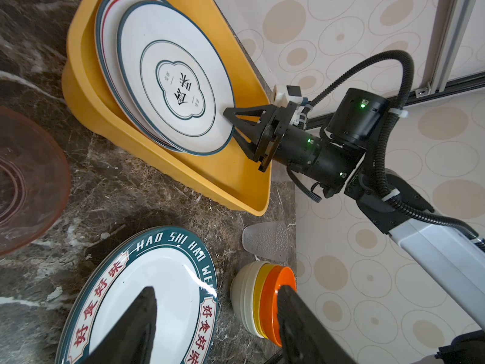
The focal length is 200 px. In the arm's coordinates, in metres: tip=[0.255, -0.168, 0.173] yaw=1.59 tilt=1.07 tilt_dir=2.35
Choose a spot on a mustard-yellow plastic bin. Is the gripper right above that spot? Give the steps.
Mustard-yellow plastic bin: pixel (223, 176)
Where the gripper would land: (70, 262)
Error right in the picture ~ 0.241 m
Error up in the picture ~ 0.115 m
Picture right, in the arm's axes = (cos(yaw), sin(yaw)) = (cos(1.59), sin(1.59)) = (-0.019, 1.000)
Picture up, in the arm's axes = (-sin(yaw), cos(yaw)) = (-1.000, -0.019)
Move = error right * picture right + error up * picture up = 0.241 * (-0.019, 1.000) + 0.115 * (-1.000, -0.019) = (-0.120, 0.239) m
New position = tip + move = (0.255, -0.168) + (-0.120, 0.239) = (0.135, 0.071) m
Length of the move = sqrt((-0.120)**2 + 0.239**2) = 0.267 m
Lined up (within 0.02 m)? 0.267 >= 0.02, so no
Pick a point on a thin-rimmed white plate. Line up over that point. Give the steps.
Thin-rimmed white plate: pixel (177, 81)
Where the gripper would land: (70, 262)
Error right in the picture ~ 0.095 m
Error up in the picture ~ 0.216 m
Picture right, in the arm's axes = (cos(yaw), sin(yaw)) = (cos(1.59), sin(1.59)) = (-0.019, 1.000)
Picture up, in the arm's axes = (-sin(yaw), cos(yaw)) = (-1.000, -0.019)
Move = error right * picture right + error up * picture up = 0.095 * (-0.019, 1.000) + 0.216 * (-1.000, -0.019) = (-0.218, 0.091) m
New position = tip + move = (0.255, -0.168) + (-0.218, 0.091) = (0.037, -0.077) m
Length of the move = sqrt((-0.218)**2 + 0.091**2) = 0.236 m
Lined up to begin with (within 0.02 m)? 0.236 >= 0.02, so no
